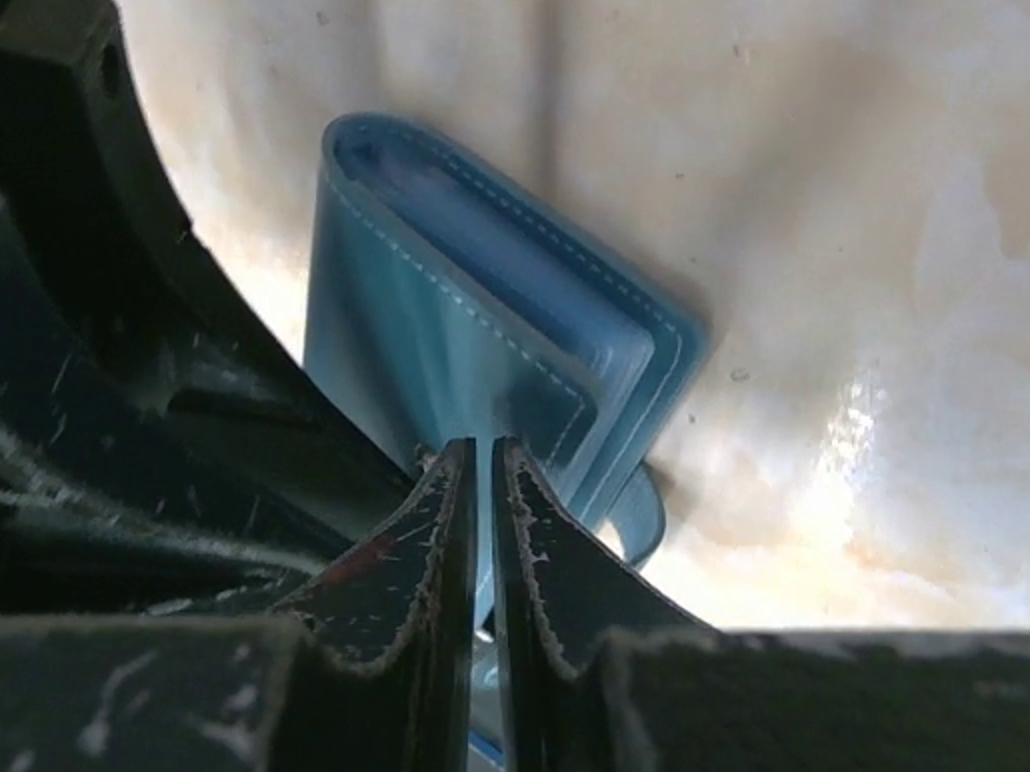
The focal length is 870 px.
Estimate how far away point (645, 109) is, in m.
0.133
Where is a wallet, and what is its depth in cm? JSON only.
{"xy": [493, 333], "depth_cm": 14.7}
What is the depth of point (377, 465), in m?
0.175
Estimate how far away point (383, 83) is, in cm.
16.6
